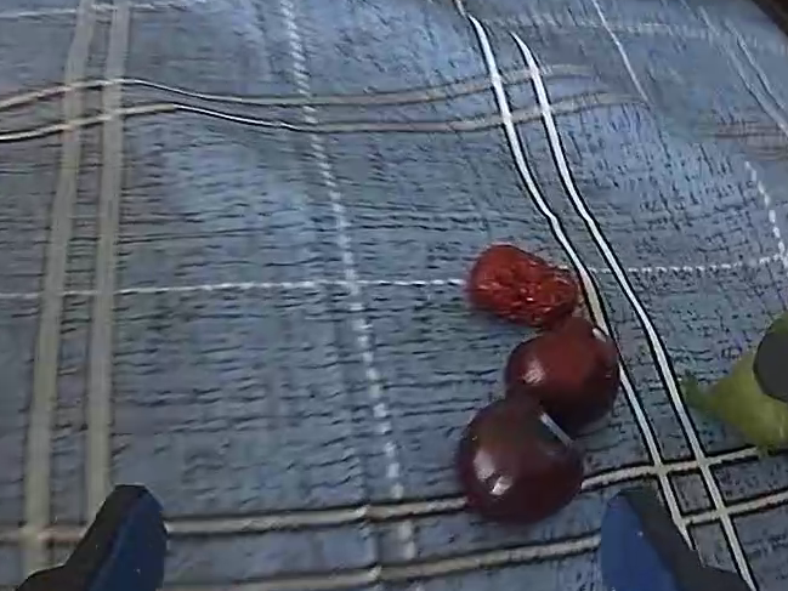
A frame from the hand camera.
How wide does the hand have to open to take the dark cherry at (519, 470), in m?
0.025 m
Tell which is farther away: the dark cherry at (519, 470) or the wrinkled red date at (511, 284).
the wrinkled red date
